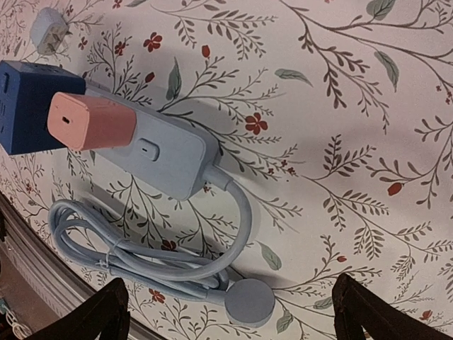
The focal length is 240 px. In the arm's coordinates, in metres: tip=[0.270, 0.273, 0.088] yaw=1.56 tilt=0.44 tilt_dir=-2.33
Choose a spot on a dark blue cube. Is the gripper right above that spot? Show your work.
Dark blue cube: pixel (29, 85)
Where the gripper would land: (264, 229)
Offset right in the picture ≈ -0.129 m
Offset up in the picture ≈ 0.105 m
Picture right, in the arm's axes = (cos(yaw), sin(yaw)) = (cos(1.56), sin(1.56)) = (0.011, 1.000)
Picture up, in the arm's axes = (-sin(yaw), cos(yaw)) = (-1.000, 0.011)
Move = offset right * picture right + offset up * picture up = -0.129 * (0.011, 1.000) + 0.105 * (-1.000, 0.011) = (-0.106, -0.128) m
Goal = tip + move = (0.270, 0.273) + (-0.106, -0.128) = (0.164, 0.145) m
Length of the move = sqrt((-0.106)^2 + (-0.128)^2) = 0.166 m
Lined up (within 0.02 m)? 0.166 >= 0.02, so no
